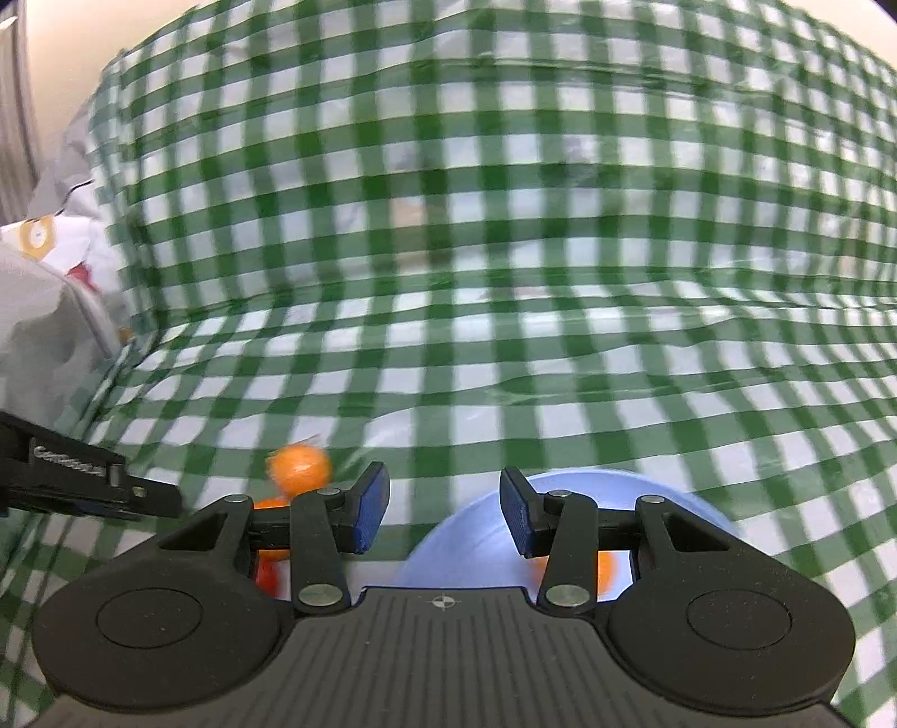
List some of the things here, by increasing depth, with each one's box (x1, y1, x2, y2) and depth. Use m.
blue plate: [394, 468, 737, 600]; 0.213 m
orange ball: [267, 443, 331, 498]; 0.243 m
green checkered cloth: [0, 0, 897, 728]; 0.423 m

